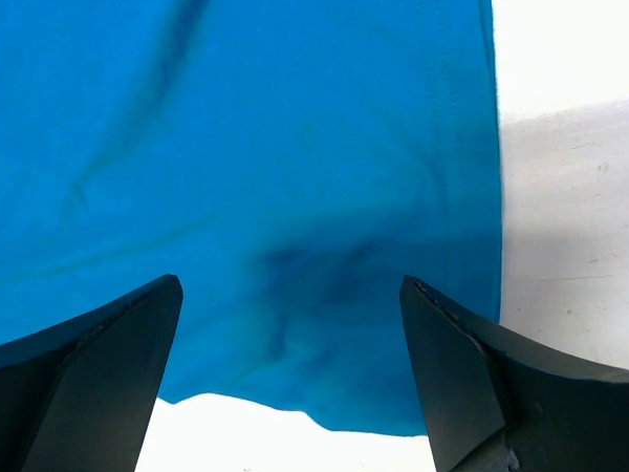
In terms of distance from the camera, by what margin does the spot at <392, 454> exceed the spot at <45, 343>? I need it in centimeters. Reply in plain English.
13.4 centimetres more distance.

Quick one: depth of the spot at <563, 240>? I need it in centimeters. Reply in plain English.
Depth: 15.1 centimetres.

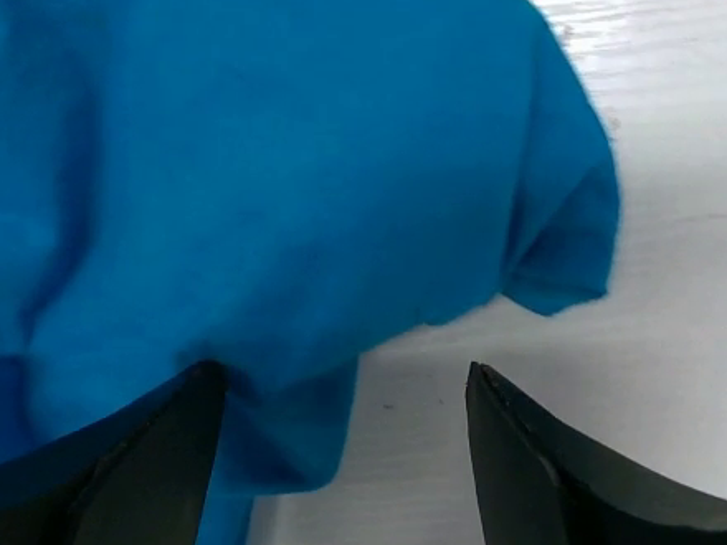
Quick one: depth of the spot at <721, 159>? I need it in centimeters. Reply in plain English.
Depth: 15.0 centimetres.

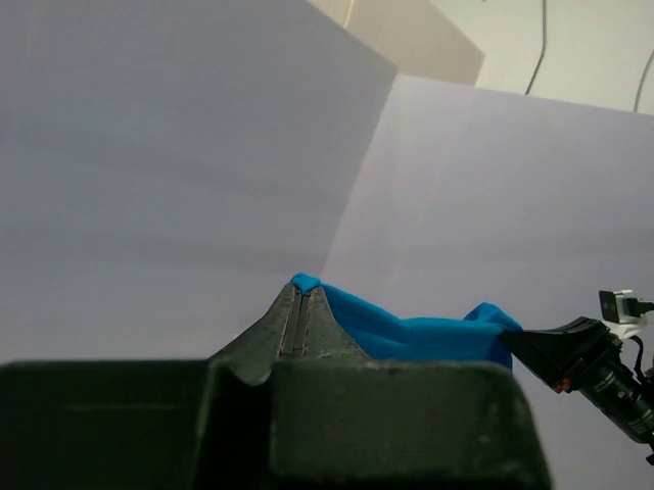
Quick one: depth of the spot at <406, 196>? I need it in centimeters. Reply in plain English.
Depth: 107.5 centimetres.

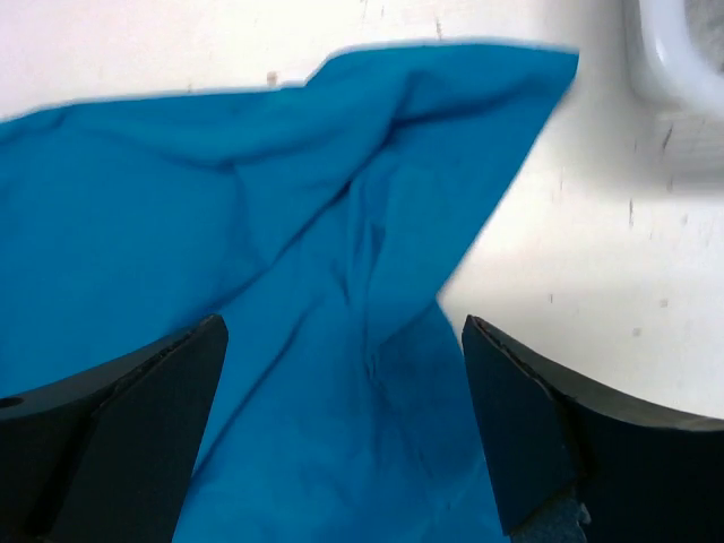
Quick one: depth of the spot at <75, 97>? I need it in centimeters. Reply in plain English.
Depth: 29.6 centimetres.

